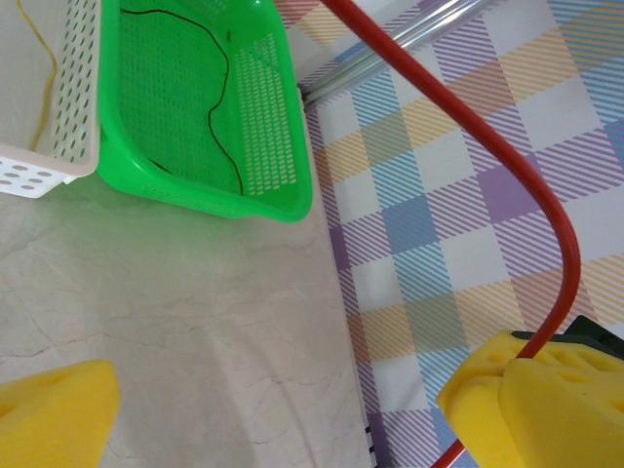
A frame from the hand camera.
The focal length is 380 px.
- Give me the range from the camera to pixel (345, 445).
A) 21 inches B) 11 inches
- A) 21 inches
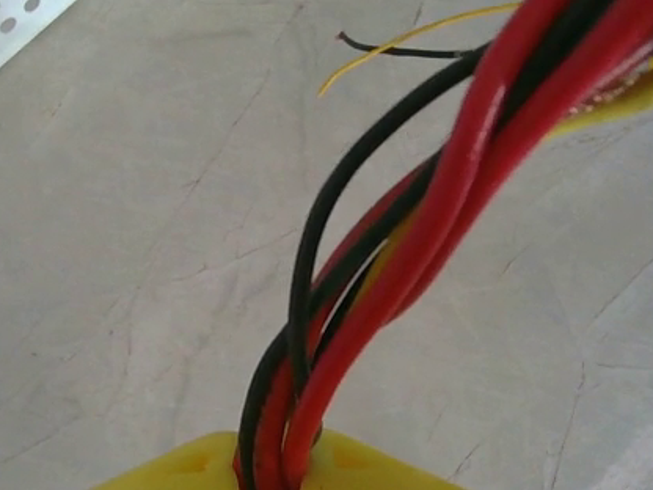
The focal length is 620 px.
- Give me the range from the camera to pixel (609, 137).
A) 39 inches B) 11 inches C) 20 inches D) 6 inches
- B) 11 inches
